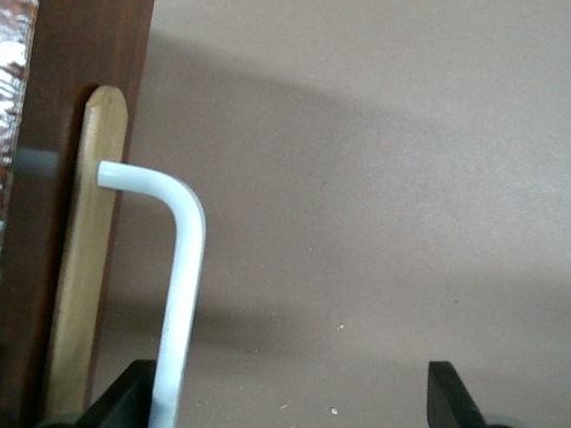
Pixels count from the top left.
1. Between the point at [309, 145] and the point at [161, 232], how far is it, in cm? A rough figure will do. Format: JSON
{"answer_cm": 11}
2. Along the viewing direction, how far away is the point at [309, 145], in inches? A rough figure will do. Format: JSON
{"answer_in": 11}
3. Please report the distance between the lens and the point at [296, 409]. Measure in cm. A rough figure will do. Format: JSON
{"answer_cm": 29}
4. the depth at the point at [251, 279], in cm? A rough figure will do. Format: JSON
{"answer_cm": 28}
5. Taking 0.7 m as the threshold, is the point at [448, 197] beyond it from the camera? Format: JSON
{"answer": false}
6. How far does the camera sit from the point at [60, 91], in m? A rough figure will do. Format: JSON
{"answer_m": 0.11}
